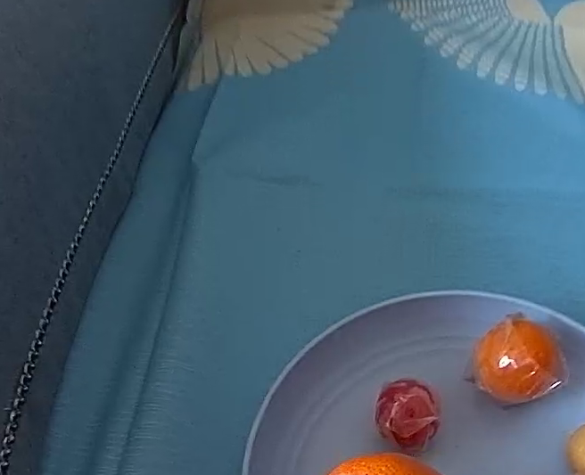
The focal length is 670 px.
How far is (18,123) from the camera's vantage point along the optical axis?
11.74 inches

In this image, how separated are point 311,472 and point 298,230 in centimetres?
14.8

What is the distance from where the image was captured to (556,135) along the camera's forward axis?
429mm

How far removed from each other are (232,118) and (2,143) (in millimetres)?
189

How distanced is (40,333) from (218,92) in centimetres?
23.4

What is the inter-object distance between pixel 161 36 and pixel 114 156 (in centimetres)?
12.6

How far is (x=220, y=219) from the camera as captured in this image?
14.94 inches

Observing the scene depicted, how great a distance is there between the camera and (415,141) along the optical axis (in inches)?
16.87

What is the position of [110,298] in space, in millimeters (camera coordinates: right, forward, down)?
(-100, 355, 31)

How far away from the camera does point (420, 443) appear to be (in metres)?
0.277

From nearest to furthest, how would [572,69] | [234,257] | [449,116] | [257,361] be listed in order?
[257,361] < [234,257] < [449,116] < [572,69]

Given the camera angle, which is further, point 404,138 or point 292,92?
point 292,92

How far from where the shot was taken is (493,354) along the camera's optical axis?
28.8 cm

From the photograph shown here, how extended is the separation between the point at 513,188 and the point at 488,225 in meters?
0.039

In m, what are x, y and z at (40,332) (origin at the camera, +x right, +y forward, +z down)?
(-0.121, 0.299, 0.041)

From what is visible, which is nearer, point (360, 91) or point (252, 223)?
point (252, 223)

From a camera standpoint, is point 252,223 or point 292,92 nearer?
point 252,223

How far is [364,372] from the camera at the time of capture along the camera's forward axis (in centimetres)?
30.1

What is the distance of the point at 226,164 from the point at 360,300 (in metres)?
0.131

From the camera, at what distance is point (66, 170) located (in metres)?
0.333

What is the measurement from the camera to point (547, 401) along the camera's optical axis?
0.290 m

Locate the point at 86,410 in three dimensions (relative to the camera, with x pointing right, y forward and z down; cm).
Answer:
(-10.1, 30.5, 8.0)

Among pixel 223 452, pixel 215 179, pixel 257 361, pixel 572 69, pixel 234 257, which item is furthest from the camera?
pixel 572 69
